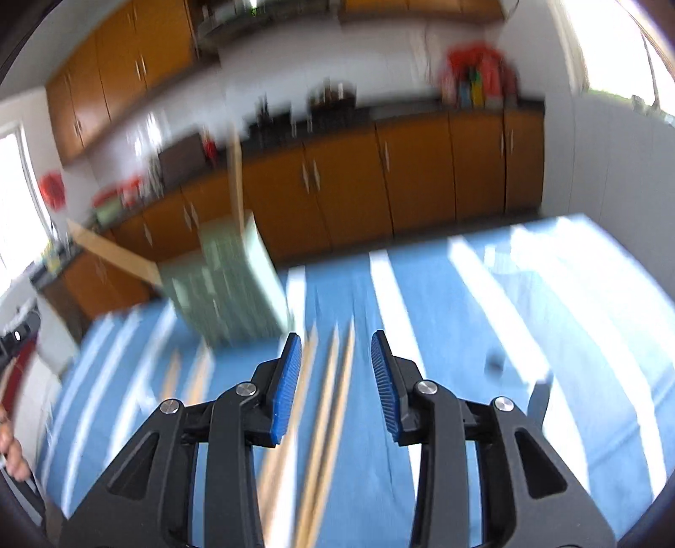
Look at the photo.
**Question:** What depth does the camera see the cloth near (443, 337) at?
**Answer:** 26.6 centimeters.

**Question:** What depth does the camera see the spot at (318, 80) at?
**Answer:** 136.4 centimeters.

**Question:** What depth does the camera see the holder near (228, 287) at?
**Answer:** 24.6 centimeters.

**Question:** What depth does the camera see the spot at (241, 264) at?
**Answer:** 23.0 centimeters.

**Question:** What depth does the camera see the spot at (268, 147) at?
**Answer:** 114.6 centimeters.

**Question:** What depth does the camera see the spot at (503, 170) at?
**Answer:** 122.0 centimeters.

